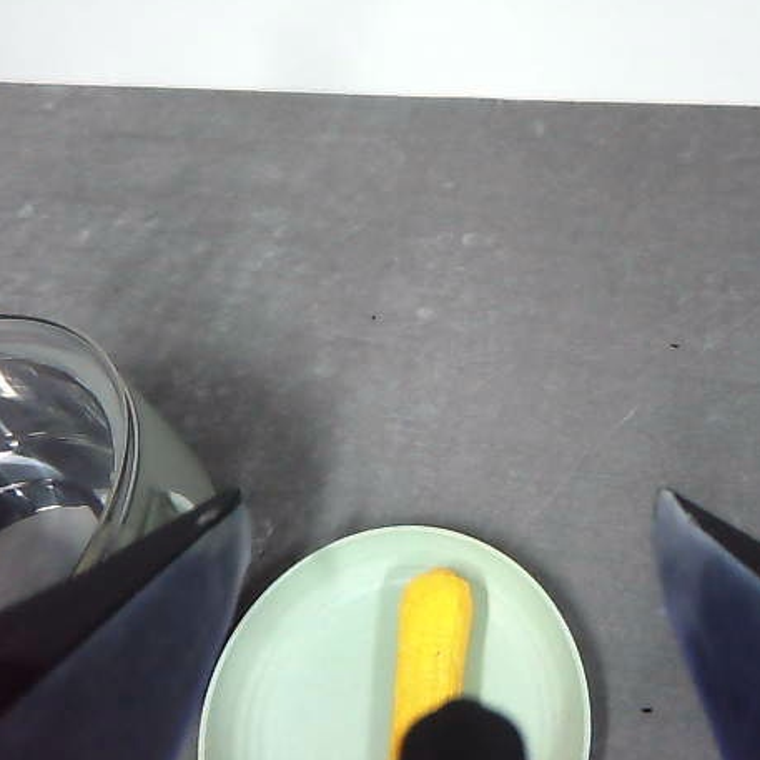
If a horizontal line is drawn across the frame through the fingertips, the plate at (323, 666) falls below it.
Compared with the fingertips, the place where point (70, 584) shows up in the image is lower.
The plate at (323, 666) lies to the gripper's left.
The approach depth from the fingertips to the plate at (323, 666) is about 8.3 inches.
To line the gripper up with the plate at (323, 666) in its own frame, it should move 2.7 inches to the left and 9.2 inches down.
